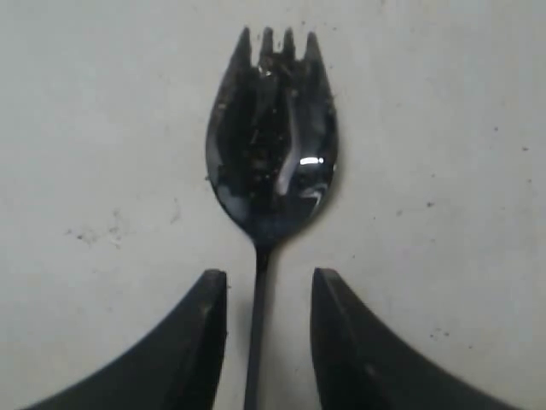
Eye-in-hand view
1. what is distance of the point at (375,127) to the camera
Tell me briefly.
The camera sees the point at (375,127) at a depth of 12.8 cm.
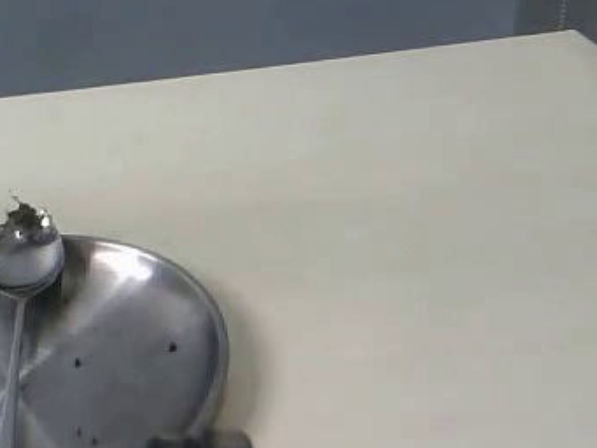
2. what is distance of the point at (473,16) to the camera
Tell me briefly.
The camera sees the point at (473,16) at a depth of 96.4 cm.
